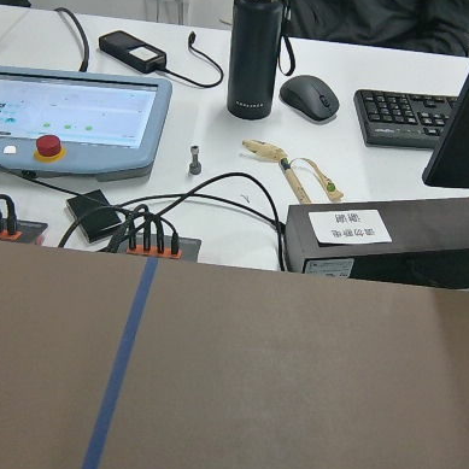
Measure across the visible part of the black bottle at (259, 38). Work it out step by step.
Actual size ≈ 6.7 cm
Opposite edges: (232, 37), (280, 40)
Size in pixels = √((280 - 232)² + (40 - 37)²) = 48 px
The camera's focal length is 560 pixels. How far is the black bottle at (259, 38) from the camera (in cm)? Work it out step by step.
Distance = focal length × actual size / size in pixels = 560 × 6.7 / 48 = 78.2 cm
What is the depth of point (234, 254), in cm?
63.7
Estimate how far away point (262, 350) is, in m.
0.425
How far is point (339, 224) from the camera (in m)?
0.594
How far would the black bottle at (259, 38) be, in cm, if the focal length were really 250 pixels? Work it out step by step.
Distance = focal length × actual size / size in pixels = 250 × 6.7 / 48 = 34.9 cm
